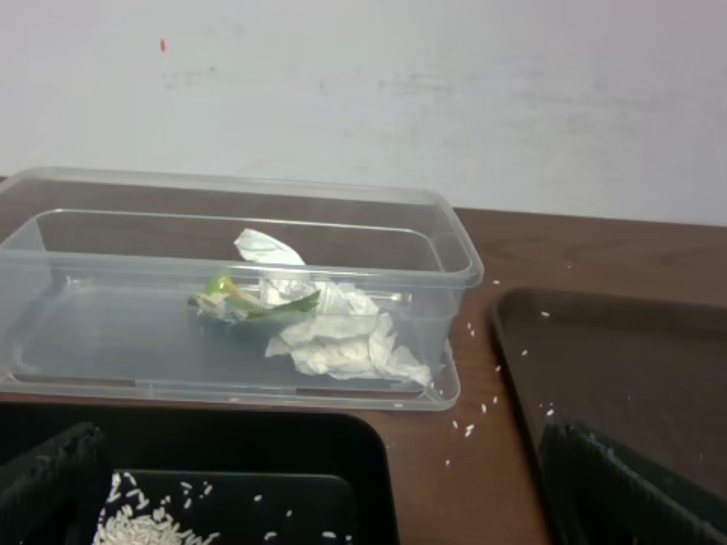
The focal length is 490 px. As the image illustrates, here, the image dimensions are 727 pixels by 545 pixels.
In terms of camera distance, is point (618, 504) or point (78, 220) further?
point (78, 220)

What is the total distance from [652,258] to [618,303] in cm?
15.0

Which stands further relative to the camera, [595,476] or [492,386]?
[492,386]

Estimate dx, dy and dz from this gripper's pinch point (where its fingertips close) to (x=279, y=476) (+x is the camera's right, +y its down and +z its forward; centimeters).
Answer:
(-3.8, 8.0, 17.6)

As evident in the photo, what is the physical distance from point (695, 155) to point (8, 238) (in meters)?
0.707

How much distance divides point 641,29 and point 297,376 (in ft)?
1.665

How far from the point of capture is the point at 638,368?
0.391 m

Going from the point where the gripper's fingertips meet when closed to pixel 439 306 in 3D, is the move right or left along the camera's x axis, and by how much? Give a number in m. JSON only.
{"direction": "right", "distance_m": 0.052}

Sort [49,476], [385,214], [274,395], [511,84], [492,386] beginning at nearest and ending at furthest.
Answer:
[49,476], [274,395], [492,386], [385,214], [511,84]

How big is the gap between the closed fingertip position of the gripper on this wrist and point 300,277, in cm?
18.1

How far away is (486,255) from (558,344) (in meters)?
0.148

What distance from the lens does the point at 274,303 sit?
0.933ft

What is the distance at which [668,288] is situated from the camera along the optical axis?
19.94 inches

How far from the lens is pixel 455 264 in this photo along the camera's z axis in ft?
1.041

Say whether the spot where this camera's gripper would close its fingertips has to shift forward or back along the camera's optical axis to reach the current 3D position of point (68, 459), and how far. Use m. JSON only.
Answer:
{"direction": "back", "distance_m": 0.018}

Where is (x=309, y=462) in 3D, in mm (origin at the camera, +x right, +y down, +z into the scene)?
(-30, 106, 273)

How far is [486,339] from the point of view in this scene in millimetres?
404

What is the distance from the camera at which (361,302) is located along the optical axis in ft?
0.938

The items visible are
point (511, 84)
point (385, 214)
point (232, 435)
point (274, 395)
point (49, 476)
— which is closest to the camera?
point (49, 476)

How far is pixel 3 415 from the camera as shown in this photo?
0.242 meters

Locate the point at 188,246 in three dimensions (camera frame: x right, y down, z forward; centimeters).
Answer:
(-14.4, -2.2, 39.4)

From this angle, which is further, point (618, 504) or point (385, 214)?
point (385, 214)

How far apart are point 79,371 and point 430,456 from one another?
23.0 centimetres

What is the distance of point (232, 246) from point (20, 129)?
1.186 feet

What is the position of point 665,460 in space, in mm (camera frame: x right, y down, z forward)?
(186, 116, 317)

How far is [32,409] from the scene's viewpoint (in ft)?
0.797

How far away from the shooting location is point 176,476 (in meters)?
0.263
